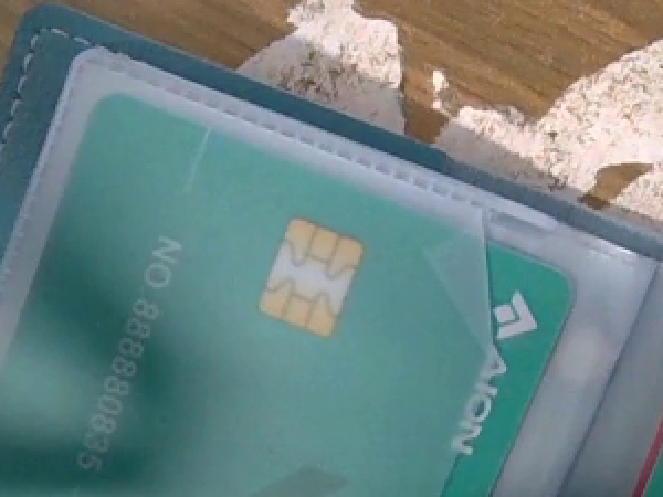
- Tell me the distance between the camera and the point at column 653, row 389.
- From the lens, the point at column 653, row 389 is about 85 mm away.
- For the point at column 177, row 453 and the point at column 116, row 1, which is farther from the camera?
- When the point at column 177, row 453 and the point at column 116, row 1 are compared by camera distance, the farther is the point at column 116, row 1.
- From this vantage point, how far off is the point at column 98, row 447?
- The point at column 98, row 447 has a depth from the camera of 101 mm.
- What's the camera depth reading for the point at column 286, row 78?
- From the viewpoint of this photo, the point at column 286, row 78 is 111 mm away.
